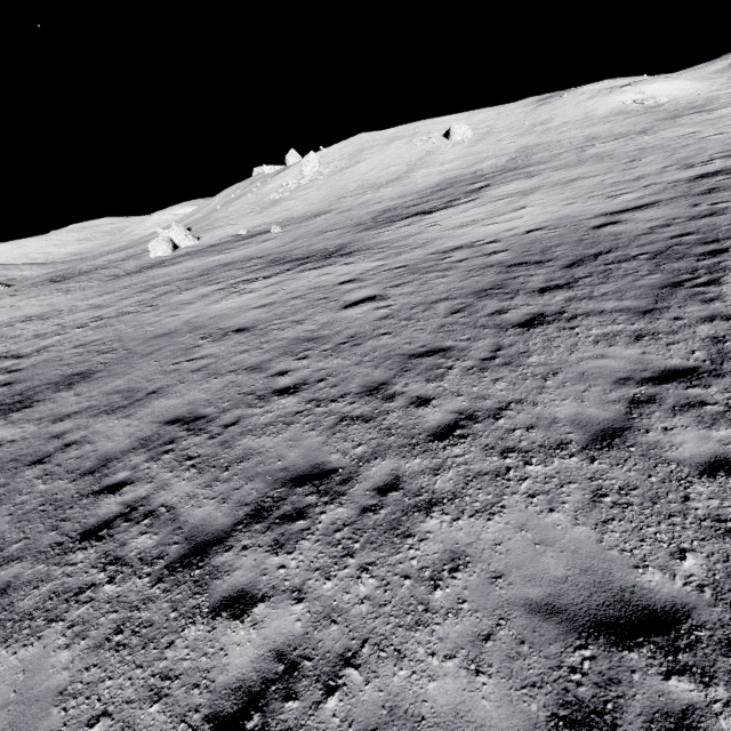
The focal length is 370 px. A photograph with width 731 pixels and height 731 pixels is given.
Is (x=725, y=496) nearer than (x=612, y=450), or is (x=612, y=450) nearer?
(x=725, y=496)

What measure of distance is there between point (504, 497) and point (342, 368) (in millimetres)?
5051

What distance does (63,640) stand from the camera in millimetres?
4316

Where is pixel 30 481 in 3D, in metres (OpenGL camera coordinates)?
(-7.05, -2.44, -7.68)

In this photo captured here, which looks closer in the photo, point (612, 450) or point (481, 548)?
point (481, 548)

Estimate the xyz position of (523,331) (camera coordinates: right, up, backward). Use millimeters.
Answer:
(3534, 753, -8164)

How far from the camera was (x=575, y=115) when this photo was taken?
48.1 meters

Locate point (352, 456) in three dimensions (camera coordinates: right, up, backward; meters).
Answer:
(-0.21, -1.47, -5.92)

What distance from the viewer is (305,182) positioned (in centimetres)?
5731

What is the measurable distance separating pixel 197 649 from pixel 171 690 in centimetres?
36

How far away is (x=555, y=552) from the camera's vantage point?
3828 mm

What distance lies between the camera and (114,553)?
5.32 meters

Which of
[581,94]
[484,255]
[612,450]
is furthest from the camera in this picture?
[581,94]

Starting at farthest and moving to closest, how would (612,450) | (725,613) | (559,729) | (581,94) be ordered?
(581,94)
(612,450)
(725,613)
(559,729)

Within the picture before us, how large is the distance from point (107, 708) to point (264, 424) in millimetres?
4439

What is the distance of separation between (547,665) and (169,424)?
26.7ft

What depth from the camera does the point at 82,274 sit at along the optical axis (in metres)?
44.6

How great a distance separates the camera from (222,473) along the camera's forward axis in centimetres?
635

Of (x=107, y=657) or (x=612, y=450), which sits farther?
(x=612, y=450)

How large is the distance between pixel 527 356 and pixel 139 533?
24.1 ft

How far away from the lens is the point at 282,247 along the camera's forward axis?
28594 mm

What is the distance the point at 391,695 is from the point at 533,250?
13625 mm

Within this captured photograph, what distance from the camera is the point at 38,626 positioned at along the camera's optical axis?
15.0 feet
